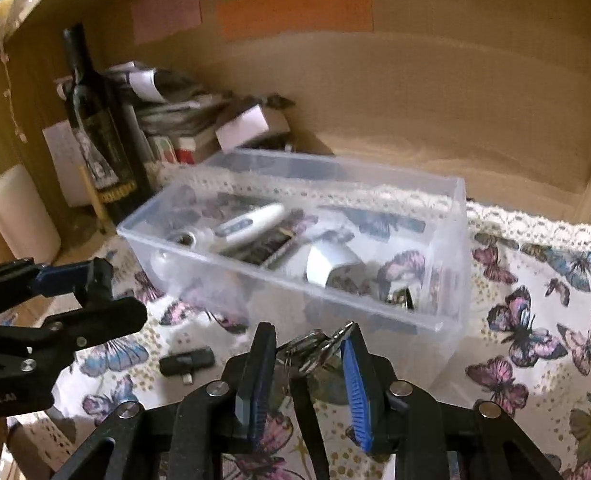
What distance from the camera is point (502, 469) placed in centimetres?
3.8

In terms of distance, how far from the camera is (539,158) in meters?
0.27

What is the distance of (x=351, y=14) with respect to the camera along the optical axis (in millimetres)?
268

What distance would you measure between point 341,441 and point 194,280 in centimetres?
14.8

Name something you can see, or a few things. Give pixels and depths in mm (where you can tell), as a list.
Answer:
- cream cylinder [21,217]
- clear plastic box [450,289]
- black strap [313,442]
- small black adapter [186,361]: 194 mm

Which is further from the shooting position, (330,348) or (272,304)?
(272,304)

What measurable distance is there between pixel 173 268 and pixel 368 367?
0.556ft

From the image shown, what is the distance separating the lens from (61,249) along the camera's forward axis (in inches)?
13.81

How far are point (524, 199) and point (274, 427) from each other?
0.40 meters

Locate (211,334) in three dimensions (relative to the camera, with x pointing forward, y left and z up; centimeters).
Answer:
(21.5, 6.6, -7.2)

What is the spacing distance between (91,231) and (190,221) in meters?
0.22

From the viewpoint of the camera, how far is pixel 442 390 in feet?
0.53

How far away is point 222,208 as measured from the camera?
339 millimetres

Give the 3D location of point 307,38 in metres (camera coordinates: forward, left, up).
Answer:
(0.307, -0.012, 0.253)

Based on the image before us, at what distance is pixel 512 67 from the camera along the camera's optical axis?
0.750ft

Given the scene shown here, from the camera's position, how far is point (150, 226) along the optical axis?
241 millimetres

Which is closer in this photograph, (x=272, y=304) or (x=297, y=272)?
(x=272, y=304)

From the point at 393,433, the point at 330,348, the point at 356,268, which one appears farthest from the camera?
the point at 356,268
